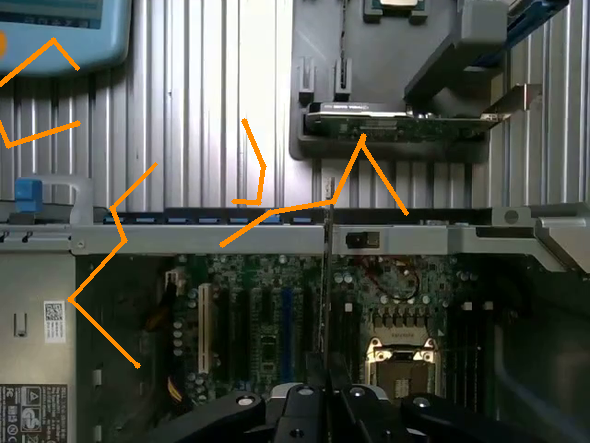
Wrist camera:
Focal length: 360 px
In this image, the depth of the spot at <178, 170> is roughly 38.2 cm.
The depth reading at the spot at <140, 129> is 38.3 cm.
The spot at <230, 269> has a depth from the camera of 36.7 cm.
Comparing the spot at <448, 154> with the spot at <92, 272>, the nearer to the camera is the spot at <92, 272>.
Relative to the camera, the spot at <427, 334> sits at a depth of 36.4 cm.
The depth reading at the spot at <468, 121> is 29.7 cm.
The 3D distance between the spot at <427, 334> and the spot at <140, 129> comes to 36.5 cm.
